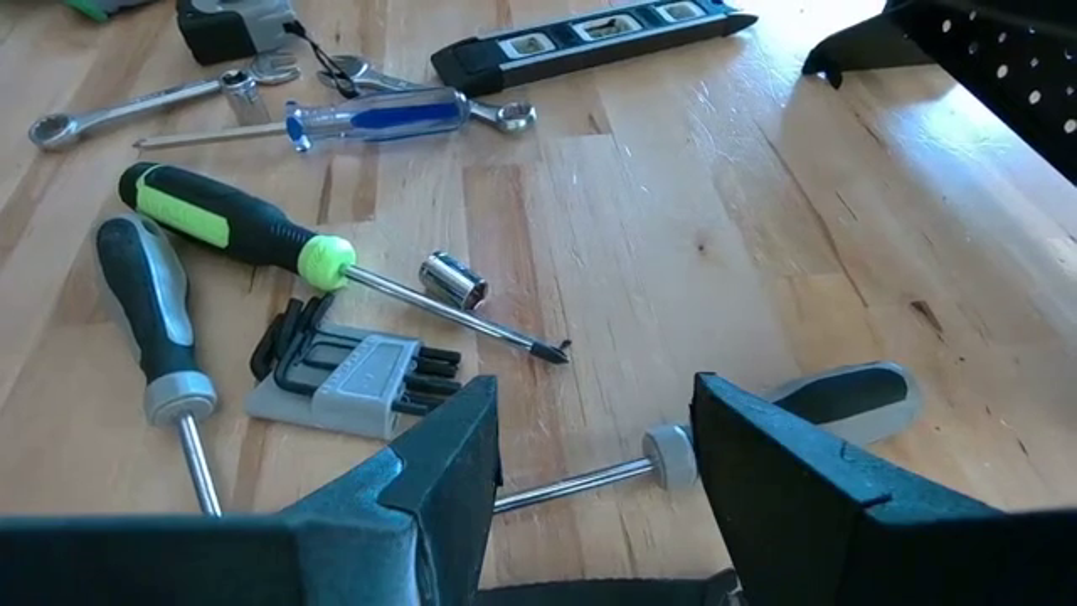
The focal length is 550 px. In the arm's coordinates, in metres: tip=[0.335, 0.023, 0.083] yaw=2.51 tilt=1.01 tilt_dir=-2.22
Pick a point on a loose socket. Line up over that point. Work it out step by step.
Loose socket: at (450, 276)
Spot straight below the gripper: (573, 527)
Error right in the image ~ -0.050 m
Error up in the image ~ 0.095 m
Image right, in the arm's axes = (cos(yaw), sin(yaw)) = (cos(2.51), sin(2.51)) = (-0.807, 0.590)
Image up, in the arm's axes = (-sin(yaw), cos(yaw)) = (-0.590, -0.807)
Move = error right * image right + error up * image up = -0.050 * (-0.807, 0.590) + 0.095 * (-0.590, -0.807) = (-0.016, -0.106) m
Target = tip + move = (0.335, 0.023) + (-0.016, -0.106) = (0.319, -0.083) m
Length of the move = sqrt((-0.016)**2 + (-0.106)**2) = 0.107 m
Lined up before the move (within 0.02 m)? 0.107 >= 0.02, so no
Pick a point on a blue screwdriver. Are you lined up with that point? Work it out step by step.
Blue screwdriver: at (379, 116)
Spot straight below the gripper: (573, 527)
Error right in the image ~ -0.099 m
Error up in the image ~ 0.203 m
Image right, in the arm's axes = (cos(yaw), sin(yaw)) = (cos(2.51), sin(2.51)) = (-0.807, 0.590)
Image up, in the arm's axes = (-sin(yaw), cos(yaw)) = (-0.590, -0.807)
Move = error right * image right + error up * image up = -0.099 * (-0.807, 0.590) + 0.203 * (-0.590, -0.807) = (-0.040, -0.222) m
Target = tip + move = (0.335, 0.023) + (-0.040, -0.222) = (0.295, -0.199) m
Length of the move = sqrt((-0.040)**2 + (-0.222)**2) = 0.226 m
Lined up (within 0.02 m)? 0.226 >= 0.02, so no
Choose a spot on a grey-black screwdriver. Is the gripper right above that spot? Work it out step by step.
Grey-black screwdriver: at (152, 320)
Spot straight below the gripper: (573, 527)
Error right in the image ~ -0.157 m
Error up in the image ~ 0.066 m
Image right, in the arm's axes = (cos(yaw), sin(yaw)) = (cos(2.51), sin(2.51)) = (-0.807, 0.590)
Image up, in the arm's axes = (-sin(yaw), cos(yaw)) = (-0.590, -0.807)
Move = error right * image right + error up * image up = -0.157 * (-0.807, 0.590) + 0.066 * (-0.590, -0.807) = (0.088, -0.146) m
Target = tip + move = (0.335, 0.023) + (0.088, -0.146) = (0.423, -0.123) m
Length of the move = sqrt(0.088**2 + (-0.146)**2) = 0.170 m
Lined up (within 0.02 m)? 0.170 >= 0.02, so no
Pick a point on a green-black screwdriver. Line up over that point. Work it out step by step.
Green-black screwdriver: at (236, 219)
Spot straight below the gripper: (573, 527)
Error right in the image ~ -0.140 m
Error up in the image ~ 0.114 m
Image right, in the arm's axes = (cos(yaw), sin(yaw)) = (cos(2.51), sin(2.51)) = (-0.807, 0.590)
Image up, in the arm's axes = (-sin(yaw), cos(yaw)) = (-0.590, -0.807)
Move = error right * image right + error up * image up = -0.140 * (-0.807, 0.590) + 0.114 * (-0.590, -0.807) = (0.046, -0.175) m
Target = tip + move = (0.335, 0.023) + (0.046, -0.175) = (0.381, -0.152) m
Length of the move = sqrt(0.046**2 + (-0.175)**2) = 0.181 m
Lined up before the move (within 0.02 m)? 0.181 >= 0.02, so no
